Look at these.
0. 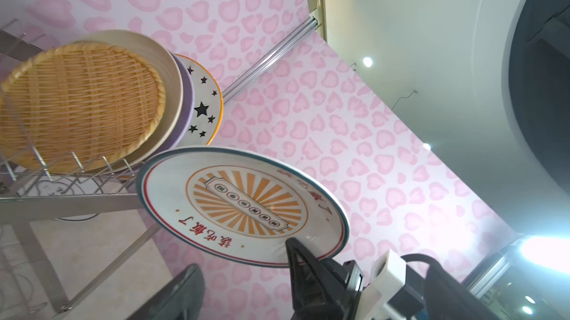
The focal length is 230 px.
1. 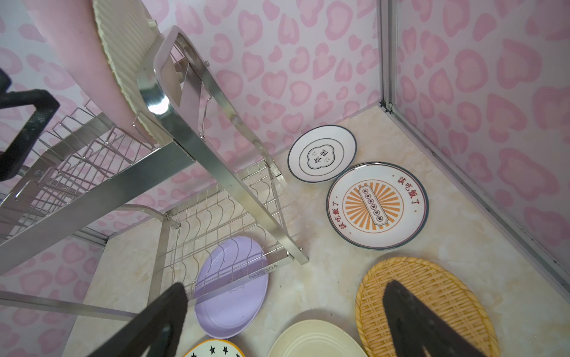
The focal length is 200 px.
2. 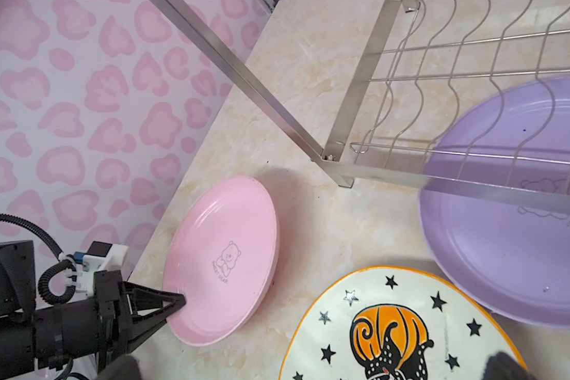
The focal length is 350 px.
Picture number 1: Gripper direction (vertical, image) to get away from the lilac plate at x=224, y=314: up.
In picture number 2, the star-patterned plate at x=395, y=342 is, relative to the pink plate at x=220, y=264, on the right.
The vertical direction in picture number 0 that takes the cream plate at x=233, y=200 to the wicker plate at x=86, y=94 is up.
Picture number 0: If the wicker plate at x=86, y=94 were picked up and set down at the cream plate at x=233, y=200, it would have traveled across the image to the right.
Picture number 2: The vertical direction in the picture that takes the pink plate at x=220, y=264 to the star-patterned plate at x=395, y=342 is down.
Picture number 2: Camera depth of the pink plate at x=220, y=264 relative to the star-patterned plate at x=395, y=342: farther.
